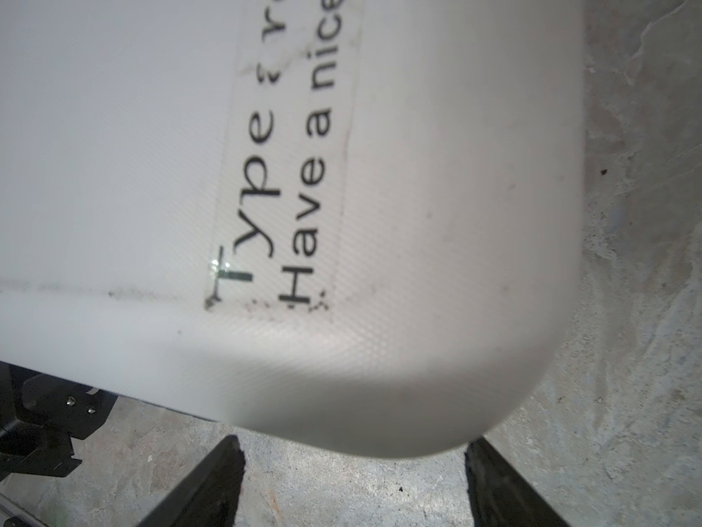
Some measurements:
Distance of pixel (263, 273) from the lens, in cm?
6.7cm.
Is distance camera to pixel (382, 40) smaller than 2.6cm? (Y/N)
N.
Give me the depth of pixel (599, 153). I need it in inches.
9.0in.
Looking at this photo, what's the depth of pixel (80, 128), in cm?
10.1cm.
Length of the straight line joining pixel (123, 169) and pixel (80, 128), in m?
0.029m.
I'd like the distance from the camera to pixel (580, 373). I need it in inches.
8.2in.
